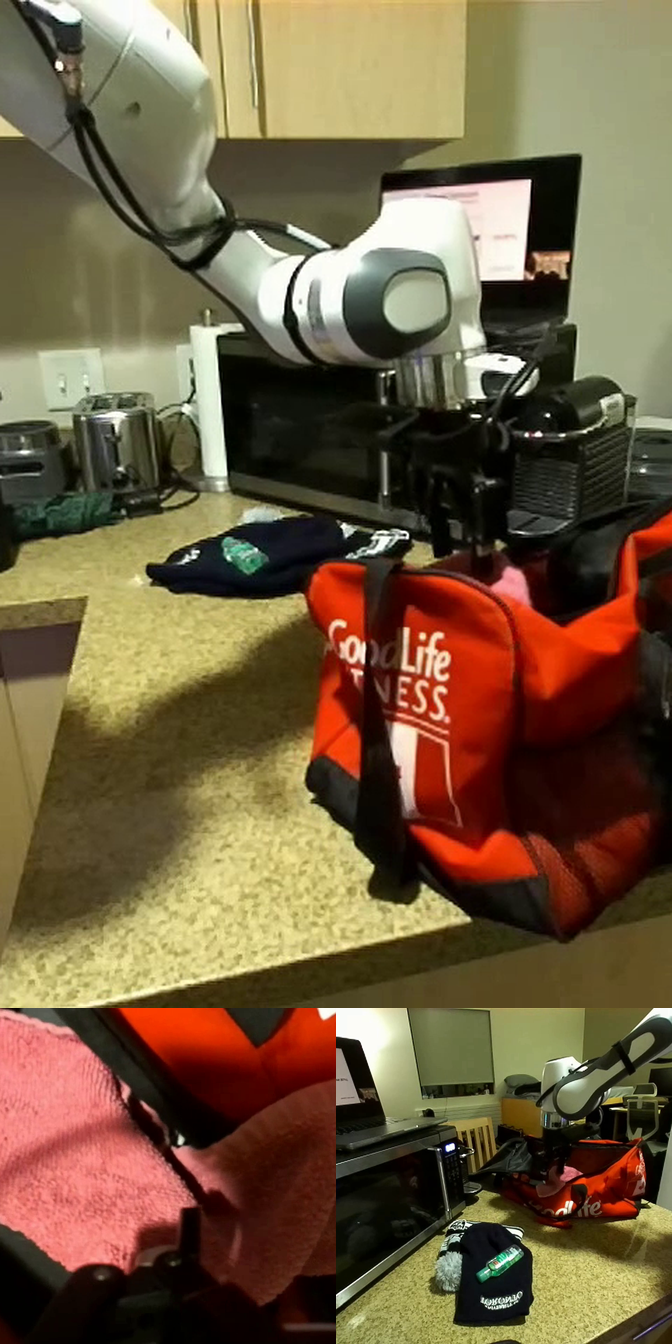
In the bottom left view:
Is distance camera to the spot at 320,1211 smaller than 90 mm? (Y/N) N
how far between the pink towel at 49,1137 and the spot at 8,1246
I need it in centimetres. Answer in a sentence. The distance from the pink towel at 49,1137 to the spot at 8,1246 is 14.7 cm.
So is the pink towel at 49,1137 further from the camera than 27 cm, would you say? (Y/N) N
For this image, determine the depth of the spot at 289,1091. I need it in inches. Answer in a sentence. From where the picture was taken, the spot at 289,1091 is about 6.2 in away.
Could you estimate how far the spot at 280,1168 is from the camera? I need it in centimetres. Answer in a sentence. The depth of the spot at 280,1168 is 16.2 cm.
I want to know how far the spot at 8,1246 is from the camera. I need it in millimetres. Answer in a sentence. The z-distance from the camera to the spot at 8,1246 is 312 mm.
